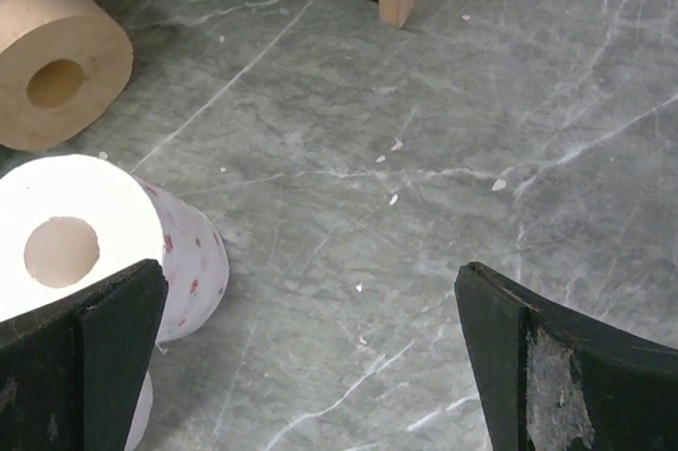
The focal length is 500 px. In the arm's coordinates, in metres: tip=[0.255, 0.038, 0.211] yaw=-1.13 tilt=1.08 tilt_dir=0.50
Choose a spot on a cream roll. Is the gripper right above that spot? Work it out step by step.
Cream roll: pixel (34, 67)
Going straight down, the gripper lands at: (355, 289)
Gap right in the picture ≈ -0.202 m
Gap up in the picture ≈ 0.139 m
Picture right, in the arm's axes = (cos(yaw), sin(yaw)) = (cos(-1.13), sin(-1.13)) = (0.427, -0.904)
Picture up, in the arm's axes = (-sin(yaw), cos(yaw)) = (0.904, 0.427)
Move = gap right × picture right + gap up × picture up = -0.202 × (0.427, -0.904) + 0.139 × (0.904, 0.427) = (0.039, 0.242) m
Goal = tip + move = (0.255, 0.038) + (0.039, 0.242) = (0.294, 0.280) m
Distance to move = √(0.039² + 0.242²) = 0.245 m
Lined up (within 0.02 m)? 0.245 ≥ 0.02, so no
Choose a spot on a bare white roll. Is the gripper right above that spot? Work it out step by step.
Bare white roll: pixel (79, 245)
Going straight down, the gripper lands at: (355, 289)
Gap right in the picture ≈ -0.137 m
Gap up in the picture ≈ 0.019 m
Picture right, in the arm's axes = (cos(yaw), sin(yaw)) = (cos(-1.13), sin(-1.13)) = (0.427, -0.904)
Picture up, in the arm's axes = (-sin(yaw), cos(yaw)) = (0.904, 0.427)
Move = gap right × picture right + gap up × picture up = -0.137 × (0.427, -0.904) + 0.019 × (0.904, 0.427) = (-0.041, 0.132) m
Goal = tip + move = (0.255, 0.038) + (-0.041, 0.132) = (0.214, 0.170) m
Distance to move = √((-0.041)² + 0.132²) = 0.138 m
Lined up (within 0.02 m)? 0.138 ≥ 0.02, so no
